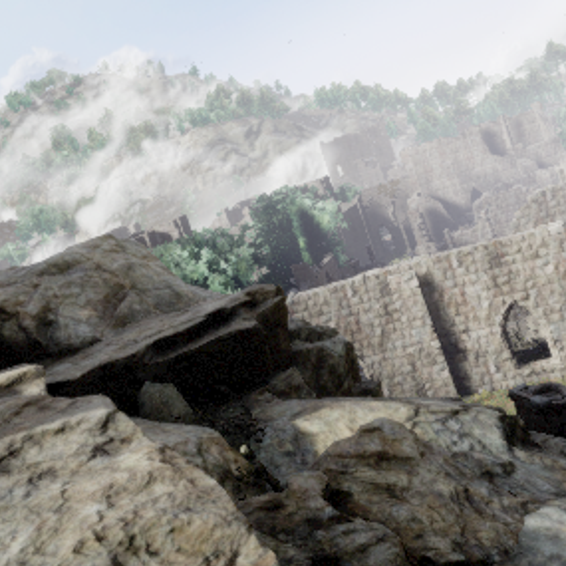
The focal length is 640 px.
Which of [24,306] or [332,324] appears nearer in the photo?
[24,306]

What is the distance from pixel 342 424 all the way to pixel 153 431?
266 centimetres

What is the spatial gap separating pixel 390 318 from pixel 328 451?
77.3ft

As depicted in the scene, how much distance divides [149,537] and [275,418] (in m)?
6.62

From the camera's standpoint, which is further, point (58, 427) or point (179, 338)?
point (179, 338)

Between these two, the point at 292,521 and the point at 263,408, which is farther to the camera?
the point at 263,408

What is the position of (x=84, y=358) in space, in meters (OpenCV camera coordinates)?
(-3.44, 1.24, 11.34)

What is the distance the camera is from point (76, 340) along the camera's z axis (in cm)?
1199

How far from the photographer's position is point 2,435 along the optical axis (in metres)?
5.72

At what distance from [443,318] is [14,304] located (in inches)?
831

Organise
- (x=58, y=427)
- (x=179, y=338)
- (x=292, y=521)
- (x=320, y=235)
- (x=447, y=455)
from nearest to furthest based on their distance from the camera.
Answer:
(x=58, y=427) → (x=292, y=521) → (x=447, y=455) → (x=179, y=338) → (x=320, y=235)

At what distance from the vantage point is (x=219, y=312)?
12.8 metres

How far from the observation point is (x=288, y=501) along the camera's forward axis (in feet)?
20.2

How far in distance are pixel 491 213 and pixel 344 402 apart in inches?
1930

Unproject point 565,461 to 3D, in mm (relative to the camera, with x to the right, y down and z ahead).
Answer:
(3567, 2197, 8433)

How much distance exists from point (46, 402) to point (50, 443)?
875 millimetres

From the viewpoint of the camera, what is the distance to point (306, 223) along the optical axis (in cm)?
5555

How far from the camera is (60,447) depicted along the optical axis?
5.35 metres

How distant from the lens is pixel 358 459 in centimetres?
663

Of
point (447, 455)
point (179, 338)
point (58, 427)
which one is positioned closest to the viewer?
point (58, 427)

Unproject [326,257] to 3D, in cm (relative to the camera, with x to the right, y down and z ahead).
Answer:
(375, -244, 5451)

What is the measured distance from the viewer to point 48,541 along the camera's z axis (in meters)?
4.03

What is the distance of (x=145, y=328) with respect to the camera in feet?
41.2
